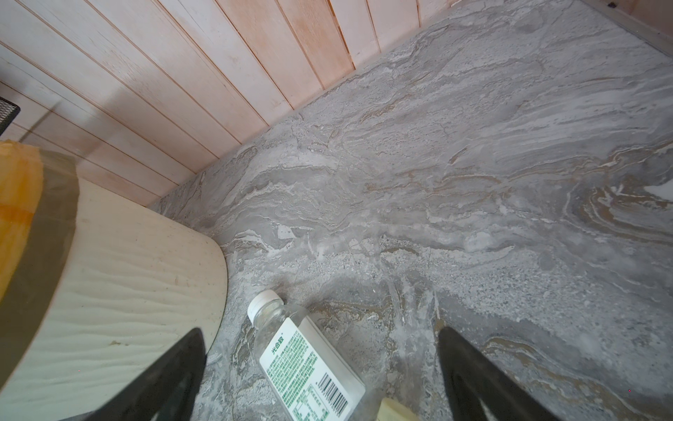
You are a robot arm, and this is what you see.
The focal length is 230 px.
Prompt: how much further does the gripper need to advance to be level with the green-printed label at <309, 368>
Reply in plain English.
Response: The forward offset of the green-printed label at <309, 368> from the gripper's fingertips along the gripper's axis is 6.8 cm.

Prompt: Should the hand be moved left or right to match up with the bin at <109, 292>? Reply in plain English.
Response: Relative to the gripper, the bin at <109, 292> is on the left.

Prompt: The green-printed label at <309, 368>: does the gripper go up or down in its camera picture to point straight at it? Reply in plain English.
Response: Pointing the TCP at the green-printed label at <309, 368> means moving it in the image down.

Prompt: how far left-right is the green-printed label at <309, 368> relative to the hand
Reply in plain English.
Response: The off-center distance of the green-printed label at <309, 368> from the gripper centerline is 0.7 cm left.

Prompt: How far forward until the jaws are level with the bin at <109, 292>? Reply in plain English.
Response: The axial distance from the jaws to the bin at <109, 292> is 10.5 cm.

